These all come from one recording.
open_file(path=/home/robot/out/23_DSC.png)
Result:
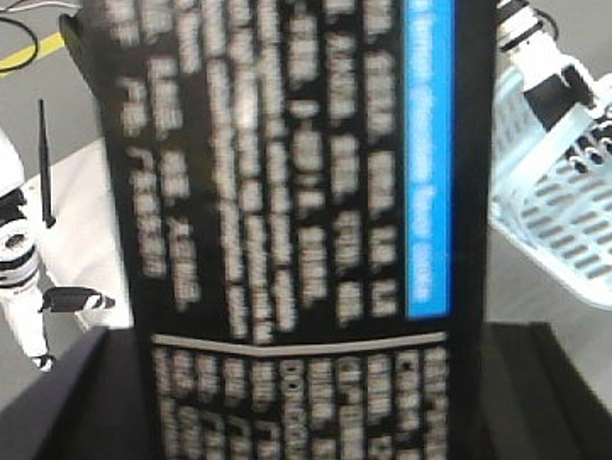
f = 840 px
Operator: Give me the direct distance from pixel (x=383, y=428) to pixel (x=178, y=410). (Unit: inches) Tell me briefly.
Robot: approx 0.8 inches
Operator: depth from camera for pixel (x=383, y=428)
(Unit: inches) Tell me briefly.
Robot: I'd estimate 3.2 inches.
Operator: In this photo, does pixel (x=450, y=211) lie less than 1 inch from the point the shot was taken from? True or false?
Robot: False
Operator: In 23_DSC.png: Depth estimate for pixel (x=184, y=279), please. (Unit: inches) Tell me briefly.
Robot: 3.0 inches, roughly.
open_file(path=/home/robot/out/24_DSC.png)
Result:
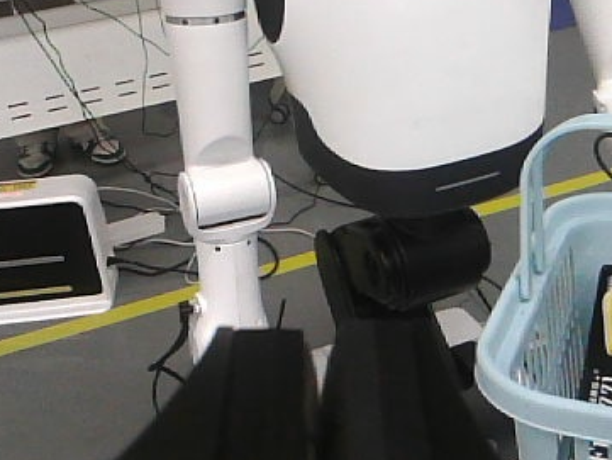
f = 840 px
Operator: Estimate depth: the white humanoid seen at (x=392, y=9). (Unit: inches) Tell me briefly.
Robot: 30.1 inches, roughly.
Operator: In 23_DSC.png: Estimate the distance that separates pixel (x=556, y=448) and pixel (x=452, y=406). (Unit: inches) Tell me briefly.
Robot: Around 0.5 inches.
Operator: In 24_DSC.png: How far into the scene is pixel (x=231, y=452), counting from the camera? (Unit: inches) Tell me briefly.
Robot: I'd say 3.6 inches.
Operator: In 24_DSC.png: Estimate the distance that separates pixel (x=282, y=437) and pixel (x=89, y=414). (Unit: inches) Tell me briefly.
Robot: Best guess: 72.8 inches.
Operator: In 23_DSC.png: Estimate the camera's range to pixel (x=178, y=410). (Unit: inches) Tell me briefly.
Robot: Pixel (x=178, y=410) sits about 3.2 inches away.
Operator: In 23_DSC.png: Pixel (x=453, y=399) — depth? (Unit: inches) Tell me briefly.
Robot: Somewhere near 3.2 inches.
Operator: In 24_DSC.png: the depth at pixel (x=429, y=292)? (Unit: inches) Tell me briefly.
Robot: Depth: 40.4 inches.
